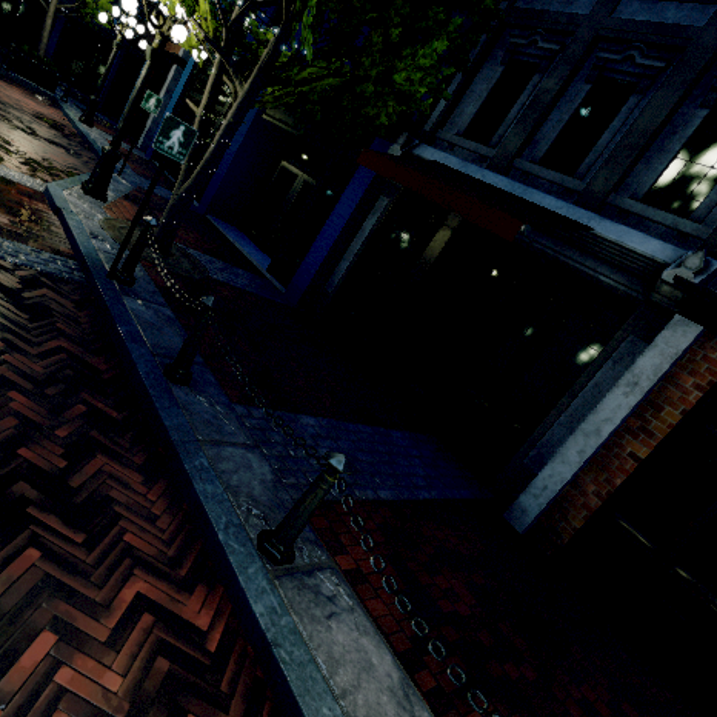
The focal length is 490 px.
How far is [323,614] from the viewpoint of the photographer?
122 inches

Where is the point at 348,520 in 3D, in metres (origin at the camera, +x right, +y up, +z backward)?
(-0.11, -1.38, -4.24)

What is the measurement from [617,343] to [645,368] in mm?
550

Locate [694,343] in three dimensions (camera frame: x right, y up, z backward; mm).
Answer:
(3630, 166, -5790)

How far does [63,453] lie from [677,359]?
6077 mm

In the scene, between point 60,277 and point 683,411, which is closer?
point 60,277

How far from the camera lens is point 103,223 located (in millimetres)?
7160

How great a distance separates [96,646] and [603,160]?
24.9ft

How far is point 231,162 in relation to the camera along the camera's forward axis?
1235cm

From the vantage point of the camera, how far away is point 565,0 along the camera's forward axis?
7.75 m

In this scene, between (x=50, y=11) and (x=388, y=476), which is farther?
(x=50, y=11)

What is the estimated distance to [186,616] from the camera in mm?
2662

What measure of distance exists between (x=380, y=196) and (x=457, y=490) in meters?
5.67

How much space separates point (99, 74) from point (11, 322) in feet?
86.4

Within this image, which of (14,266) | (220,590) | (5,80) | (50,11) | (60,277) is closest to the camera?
(220,590)

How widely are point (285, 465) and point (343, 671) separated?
182cm

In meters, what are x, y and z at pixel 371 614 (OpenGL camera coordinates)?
(0.07, -1.75, -3.42)

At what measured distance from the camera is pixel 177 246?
846cm

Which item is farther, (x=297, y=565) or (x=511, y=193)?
(x=511, y=193)

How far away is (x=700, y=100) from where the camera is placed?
6.49 meters

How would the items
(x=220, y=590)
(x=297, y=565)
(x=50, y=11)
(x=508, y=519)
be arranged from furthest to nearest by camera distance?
(x=50, y=11) → (x=508, y=519) → (x=297, y=565) → (x=220, y=590)

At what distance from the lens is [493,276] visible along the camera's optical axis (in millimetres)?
9250

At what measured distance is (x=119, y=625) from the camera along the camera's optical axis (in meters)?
2.39
